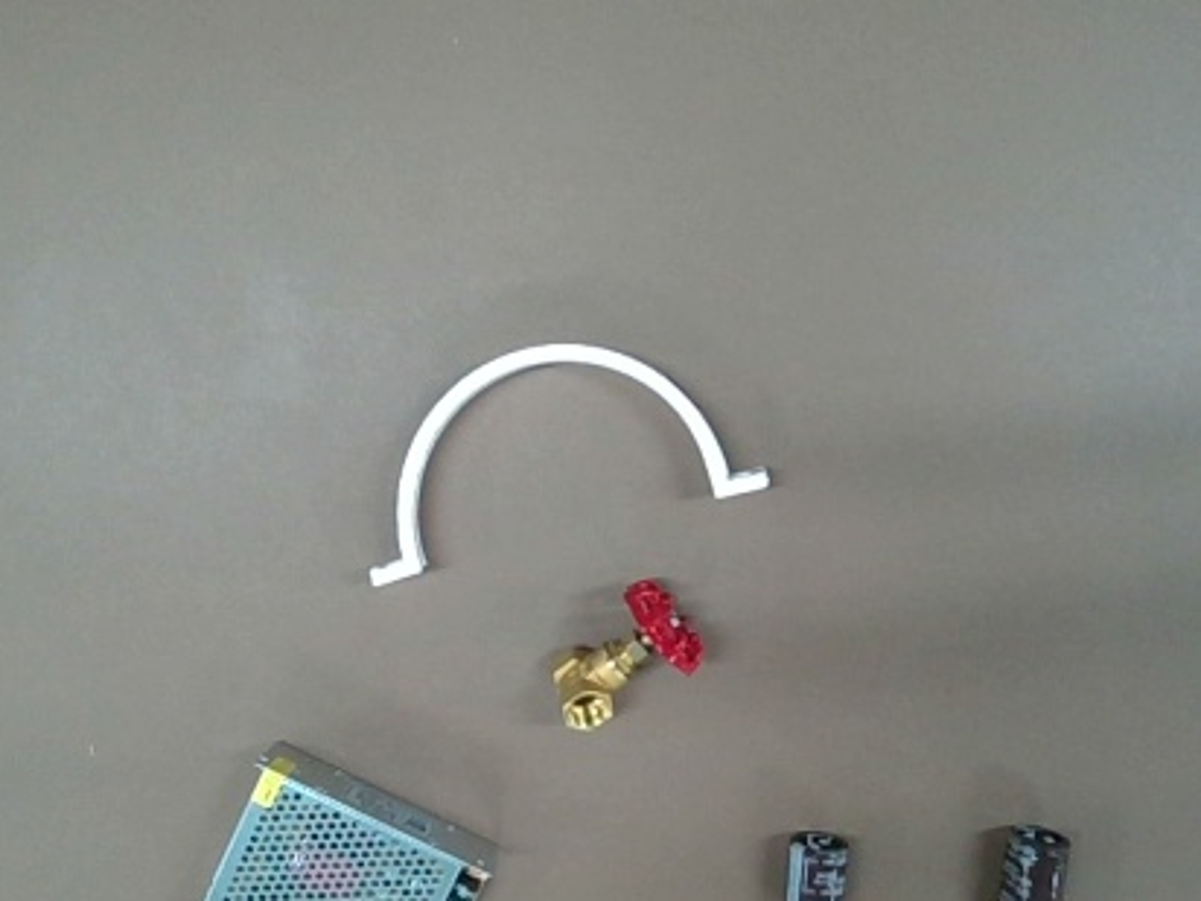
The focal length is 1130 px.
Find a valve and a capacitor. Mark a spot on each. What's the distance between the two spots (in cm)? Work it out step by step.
Valve: at (590, 675), depth ≈ 55.4 cm
Capacitor: at (1030, 899), depth ≈ 56.7 cm
Difference across the image ≈ 24.9 cm
Depth difference = 56.7 - 55.4 = 1.3 cm
Distance = √(difference across the image² + depth difference²) = √(24.9² + 1.3²) = 24.9 cm
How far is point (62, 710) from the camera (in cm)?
59.1
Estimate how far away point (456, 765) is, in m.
0.592
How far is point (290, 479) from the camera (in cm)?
56.8
